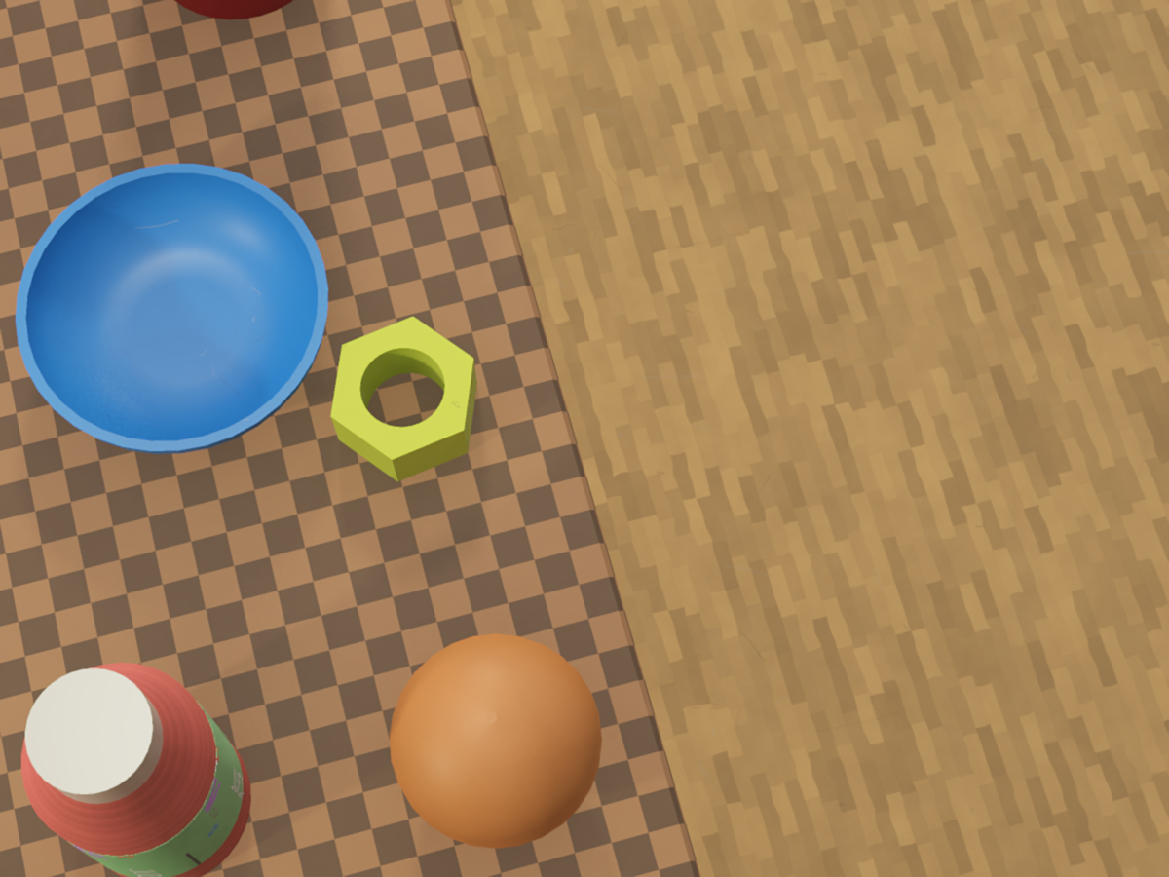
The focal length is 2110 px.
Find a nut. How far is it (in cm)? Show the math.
Pixel: (391, 361)
Edge pixels: (334, 427), (474, 371)
Span in the image = sqrt((474 - 334)^2 + (427 - 371)^2) = 151 px
Actual span ≈ 4.3 cm
Depth = focal length * actual span / span in the image = 2110 * 4.3 / 151 = 60.1 cm
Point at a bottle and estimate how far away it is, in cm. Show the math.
Pixel: (134, 773)
Edge pixels: (68, 841), (201, 707)
Span in the image = sqrt((201 - 68)^2 + (841 - 707)^2) = 189 px
Actual span ≈ 4.5 cm
Depth = focal length * actual span / span in the image = 2110 * 4.5 / 189 = 50.2 cm
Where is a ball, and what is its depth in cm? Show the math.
Pixel: (496, 741)
Edge pixels: (421, 666), (570, 815)
Span in the image = sqrt((570 - 421)^2 + (815 - 666)^2) = 211 px
Actual span ≈ 5.5 cm
Depth = focal length * actual span / span in the image = 2110 * 5.5 / 211 = 55.0 cm
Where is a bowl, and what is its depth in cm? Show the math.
Pixel: (172, 308)
Edge pixels: (17, 308), (326, 308)
Span in the image = 326 - 17 = 309 px
Actual span ≈ 9.0 cm
Depth = focal length * actual span / span in the image = 2110 * 9.0 / 309 = 61.5 cm
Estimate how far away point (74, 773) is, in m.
0.496
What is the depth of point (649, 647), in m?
1.286
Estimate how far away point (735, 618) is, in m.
1.292
